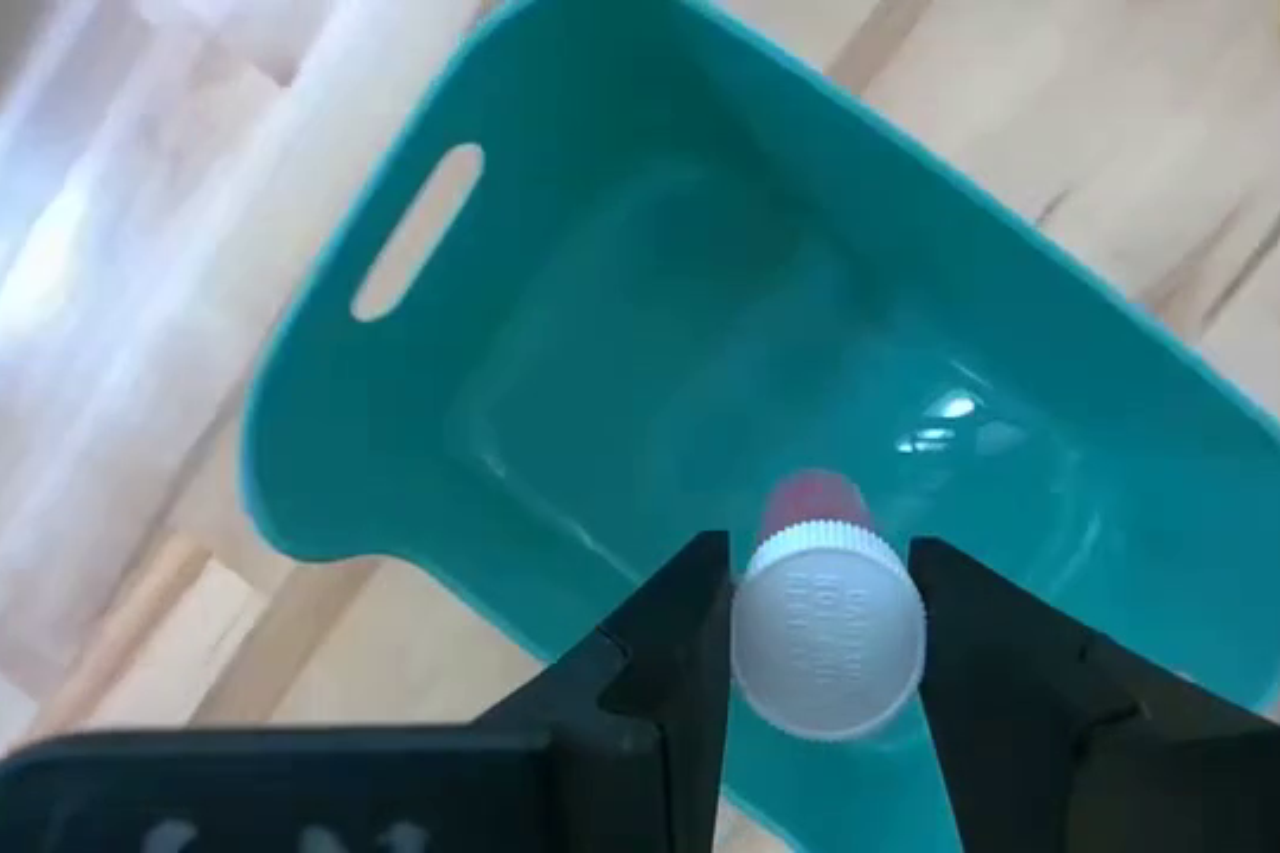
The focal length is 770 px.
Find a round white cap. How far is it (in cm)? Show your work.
Pixel: (828, 612)
Edges: (827, 522), (827, 740)
Span in pixels = 740 − 522 = 218 px
Physical span ≈ 2.9 cm
Distance = focal length × physical span ÷ span in pixels = 770 × 2.9 ÷ 218 = 10.2 cm
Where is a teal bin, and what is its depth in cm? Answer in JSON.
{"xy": [728, 299], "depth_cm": 22.6}
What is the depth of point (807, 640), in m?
0.100
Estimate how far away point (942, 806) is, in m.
0.207
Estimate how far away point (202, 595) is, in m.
0.252
